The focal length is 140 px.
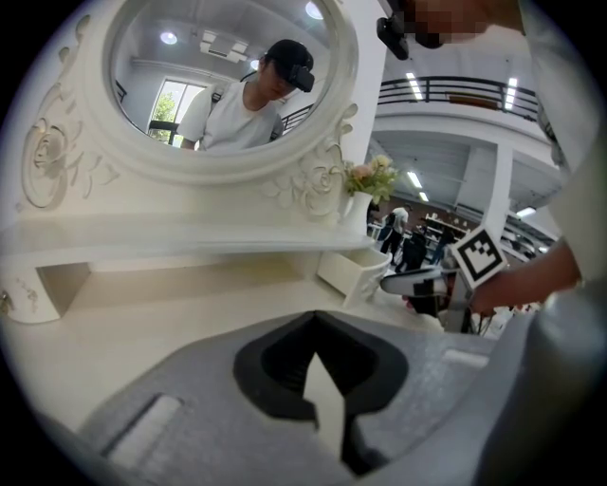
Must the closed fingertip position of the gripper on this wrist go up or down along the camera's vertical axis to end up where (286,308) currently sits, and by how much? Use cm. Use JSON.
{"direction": "down", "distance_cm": 3.7}

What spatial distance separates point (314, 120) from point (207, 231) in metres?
0.275

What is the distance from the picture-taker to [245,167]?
0.658 ft

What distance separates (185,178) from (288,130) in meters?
0.194

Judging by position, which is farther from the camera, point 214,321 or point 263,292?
point 263,292

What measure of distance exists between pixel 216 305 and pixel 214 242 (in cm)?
8.1

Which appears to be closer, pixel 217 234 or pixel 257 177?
pixel 217 234

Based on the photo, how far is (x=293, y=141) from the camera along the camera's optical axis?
22.8 cm

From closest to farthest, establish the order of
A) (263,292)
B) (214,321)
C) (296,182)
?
(214,321), (263,292), (296,182)

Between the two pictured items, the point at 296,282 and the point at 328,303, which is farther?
the point at 296,282

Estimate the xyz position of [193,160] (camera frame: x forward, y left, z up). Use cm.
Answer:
(15.3, 15.9, 11.0)

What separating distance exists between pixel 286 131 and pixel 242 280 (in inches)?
10.77

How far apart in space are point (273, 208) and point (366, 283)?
0.212 metres

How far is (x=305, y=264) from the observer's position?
259mm

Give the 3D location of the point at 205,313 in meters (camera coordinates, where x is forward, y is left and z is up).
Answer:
(0.131, 0.116, -0.084)

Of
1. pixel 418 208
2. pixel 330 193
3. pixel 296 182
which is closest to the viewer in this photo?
pixel 296 182

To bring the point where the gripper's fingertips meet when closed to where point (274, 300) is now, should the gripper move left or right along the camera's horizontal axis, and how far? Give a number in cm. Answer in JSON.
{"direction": "left", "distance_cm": 5.4}

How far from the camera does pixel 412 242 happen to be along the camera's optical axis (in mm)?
1912

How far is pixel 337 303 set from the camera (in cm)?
20.8

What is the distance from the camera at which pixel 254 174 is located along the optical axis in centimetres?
21.7

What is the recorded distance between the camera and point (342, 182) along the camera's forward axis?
372 mm

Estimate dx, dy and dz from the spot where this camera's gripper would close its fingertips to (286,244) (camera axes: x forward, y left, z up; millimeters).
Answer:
(66, 34, 48)

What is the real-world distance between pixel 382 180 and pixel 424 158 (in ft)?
11.284

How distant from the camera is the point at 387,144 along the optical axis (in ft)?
8.410

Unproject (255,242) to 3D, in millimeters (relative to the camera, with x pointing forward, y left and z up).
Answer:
(157, 59, -3)

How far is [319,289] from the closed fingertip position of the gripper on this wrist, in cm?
12.8

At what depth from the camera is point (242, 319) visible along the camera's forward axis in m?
0.143
